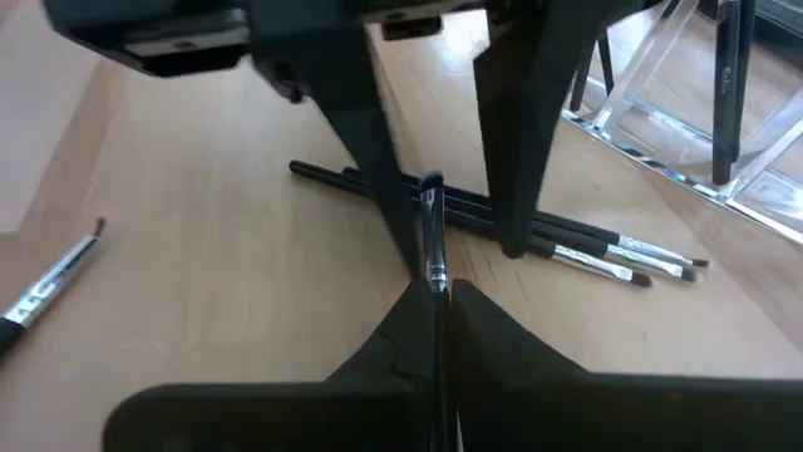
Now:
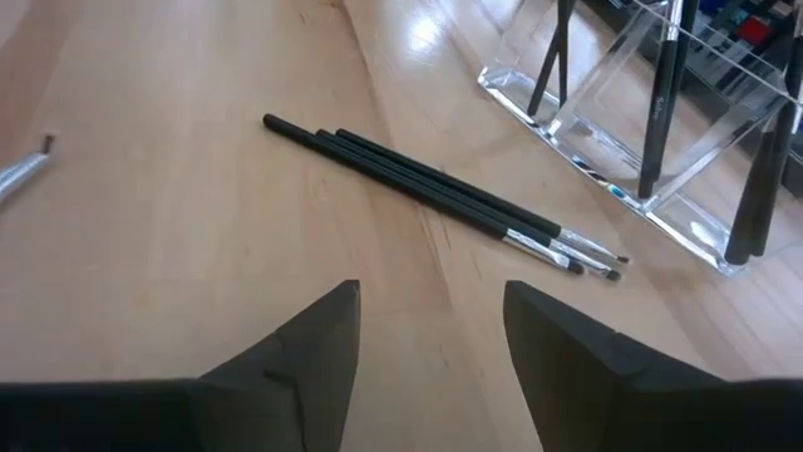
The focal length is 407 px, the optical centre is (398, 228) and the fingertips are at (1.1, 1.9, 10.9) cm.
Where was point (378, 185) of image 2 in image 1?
[411, 218]
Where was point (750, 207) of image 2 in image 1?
out of view
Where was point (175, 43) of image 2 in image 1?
[204, 106]
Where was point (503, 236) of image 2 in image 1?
[552, 254]
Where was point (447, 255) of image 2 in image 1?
[489, 282]
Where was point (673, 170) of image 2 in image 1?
[758, 144]
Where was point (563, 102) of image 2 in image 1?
[611, 89]
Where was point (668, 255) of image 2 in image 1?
[758, 247]
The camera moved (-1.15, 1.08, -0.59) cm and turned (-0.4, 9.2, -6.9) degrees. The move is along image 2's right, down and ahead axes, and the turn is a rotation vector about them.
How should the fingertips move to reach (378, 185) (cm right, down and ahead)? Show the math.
In image 1: (411, 218)
Lens distortion: small
Without the rotation = (411, 218) rotated by (0.4, -9.2, 6.9) degrees = (347, 213)
Shift in x = 347 − 378 = -31 px
Pixels from centre = 347 − 398 = -51 px
Depth = (focal length × move right − pixels from centre × move ahead) ÷ shift = (407 × (-1.15) − (-51) × (-0.59)) ÷ (-31) = (-468.05 − 30.09) ÷ (-31) = -498.14 ÷ (-31) = 16.1 cm
Right of the camera = (x − centre x) × depth ÷ focal length = (378 − 398) × 16.1 ÷ 407 = -0.8 cm
Down from the camera = (y − centre y) × depth ÷ focal length = (185 − 228) × 16.1 ÷ 407 = -1.7 cm
From the fingertips = (right, down, depth) − fingertips = (-0.8, -1.7, 16.1) − (1.1, 1.9, 10.9) = (-1.9, -3.6, 5.2) cm
If I closed now, would that point be between the fingertips? no
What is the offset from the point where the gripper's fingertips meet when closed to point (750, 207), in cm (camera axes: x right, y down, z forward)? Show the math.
In image 1: out of view, so can't triangulate
Depth by eye ≈ 20.9 cm
Right of the camera ≈ 18.3 cm
Down from the camera ≈ -1.1 cm
From the fingertips = (right, down, depth) − fingertips = (18.3, -1.1, 20.9) − (1.1, 1.9, 10.9) = (17.2, -3.0, 10.0) cm
If I closed now, would that point be between the fingertips? no
